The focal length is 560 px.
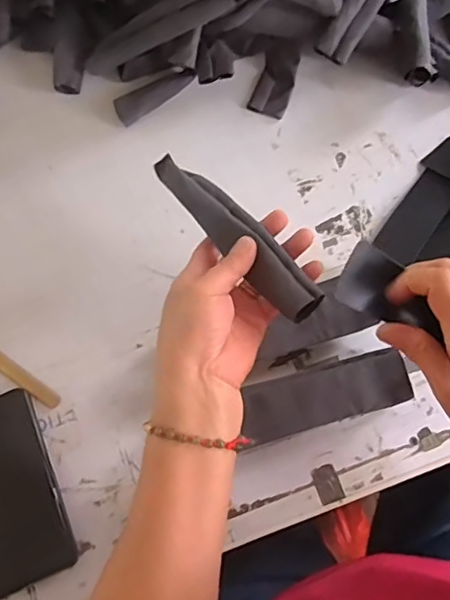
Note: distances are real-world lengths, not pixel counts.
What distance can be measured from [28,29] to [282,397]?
50.1 centimetres

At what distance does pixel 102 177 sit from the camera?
0.60m

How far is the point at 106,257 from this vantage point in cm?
58.0

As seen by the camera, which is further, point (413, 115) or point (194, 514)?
point (413, 115)

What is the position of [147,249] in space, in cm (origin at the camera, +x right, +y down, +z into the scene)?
(-7.8, -5.1, 57.7)

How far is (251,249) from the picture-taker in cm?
41.0

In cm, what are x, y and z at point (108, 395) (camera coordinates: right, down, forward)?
(-10.9, 9.1, 53.0)

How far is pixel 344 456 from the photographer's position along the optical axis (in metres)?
0.50

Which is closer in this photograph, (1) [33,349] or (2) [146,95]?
(1) [33,349]

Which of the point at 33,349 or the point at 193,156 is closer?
the point at 33,349

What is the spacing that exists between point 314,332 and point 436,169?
22.7 centimetres

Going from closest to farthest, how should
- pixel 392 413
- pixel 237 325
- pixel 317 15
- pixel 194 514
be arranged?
pixel 194 514
pixel 237 325
pixel 392 413
pixel 317 15

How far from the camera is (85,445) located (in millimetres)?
518

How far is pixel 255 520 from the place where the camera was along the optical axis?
48.9 cm

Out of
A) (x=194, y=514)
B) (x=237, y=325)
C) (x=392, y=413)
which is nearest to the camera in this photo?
(x=194, y=514)

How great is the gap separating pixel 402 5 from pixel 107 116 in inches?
13.35

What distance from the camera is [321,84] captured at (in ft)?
2.03

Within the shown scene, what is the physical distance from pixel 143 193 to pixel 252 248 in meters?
0.22

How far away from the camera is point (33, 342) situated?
55.3cm

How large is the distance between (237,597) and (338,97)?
0.52m

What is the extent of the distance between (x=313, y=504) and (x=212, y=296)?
0.23m

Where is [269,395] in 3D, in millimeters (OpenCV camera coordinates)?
(40, 85, 487)

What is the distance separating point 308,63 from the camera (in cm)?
61.9
